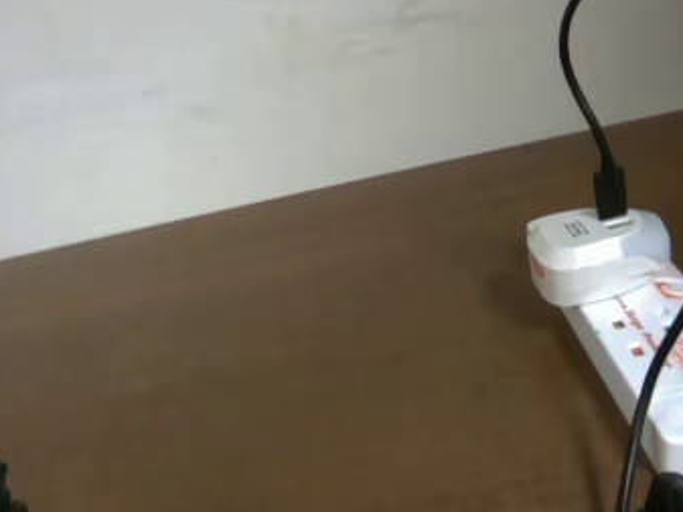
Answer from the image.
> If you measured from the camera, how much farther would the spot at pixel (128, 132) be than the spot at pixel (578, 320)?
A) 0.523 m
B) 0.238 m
B
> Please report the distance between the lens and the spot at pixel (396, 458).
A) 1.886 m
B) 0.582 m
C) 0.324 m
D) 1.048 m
C
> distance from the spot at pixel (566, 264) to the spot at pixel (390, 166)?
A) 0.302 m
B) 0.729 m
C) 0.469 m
A
